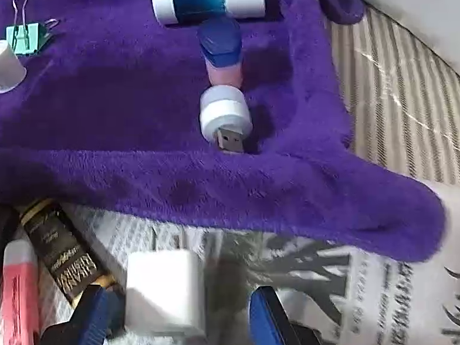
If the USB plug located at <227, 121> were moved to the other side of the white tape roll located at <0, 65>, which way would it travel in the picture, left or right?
Left.
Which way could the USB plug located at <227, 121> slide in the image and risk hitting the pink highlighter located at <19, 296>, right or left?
Left.
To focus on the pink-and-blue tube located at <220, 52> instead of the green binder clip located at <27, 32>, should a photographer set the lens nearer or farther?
Nearer.
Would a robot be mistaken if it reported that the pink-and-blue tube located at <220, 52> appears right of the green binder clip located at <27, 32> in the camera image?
No.
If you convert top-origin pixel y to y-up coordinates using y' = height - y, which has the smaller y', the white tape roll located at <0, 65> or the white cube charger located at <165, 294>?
The white cube charger.
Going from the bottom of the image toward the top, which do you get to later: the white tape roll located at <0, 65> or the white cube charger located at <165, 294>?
The white tape roll.
